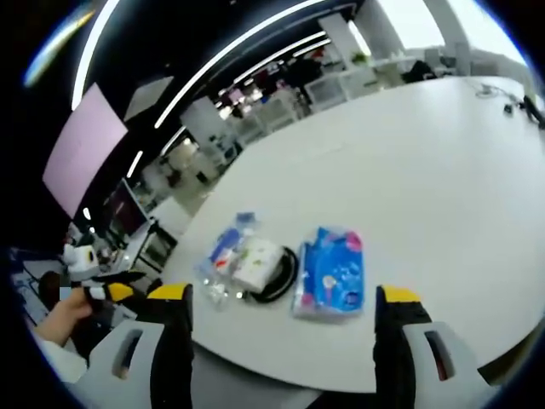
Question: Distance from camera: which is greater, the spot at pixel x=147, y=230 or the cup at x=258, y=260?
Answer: spot at pixel x=147, y=230

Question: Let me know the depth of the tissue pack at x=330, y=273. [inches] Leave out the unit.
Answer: 9.4

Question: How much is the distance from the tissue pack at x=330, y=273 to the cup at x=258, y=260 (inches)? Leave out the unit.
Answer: 4.4

